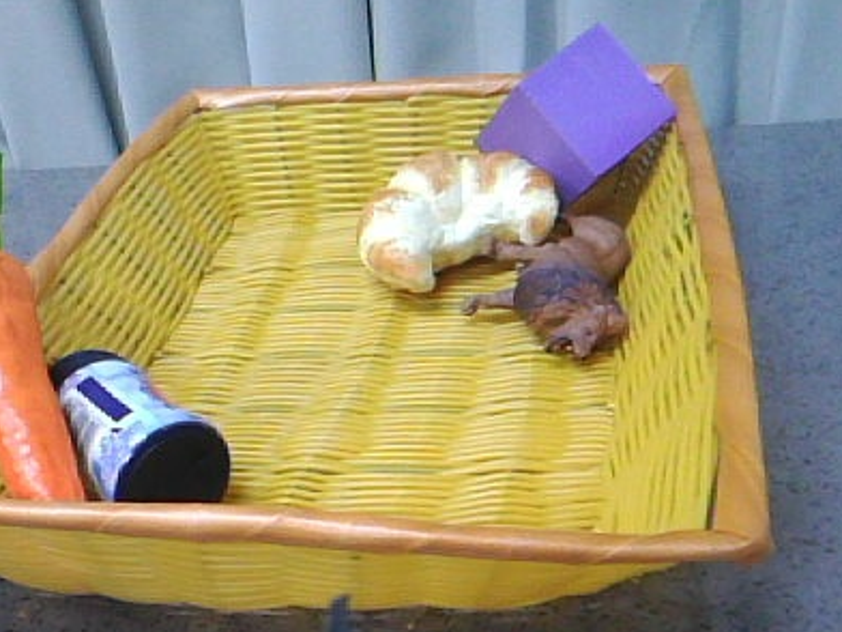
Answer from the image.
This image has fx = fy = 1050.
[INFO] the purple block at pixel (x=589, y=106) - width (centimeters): 6.9
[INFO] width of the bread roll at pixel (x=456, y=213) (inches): 2.2
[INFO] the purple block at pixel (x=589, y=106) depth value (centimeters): 50.4
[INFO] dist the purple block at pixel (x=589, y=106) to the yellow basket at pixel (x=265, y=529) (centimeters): 31.6
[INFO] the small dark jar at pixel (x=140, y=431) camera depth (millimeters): 362
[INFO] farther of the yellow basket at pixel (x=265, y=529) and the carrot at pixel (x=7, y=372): carrot
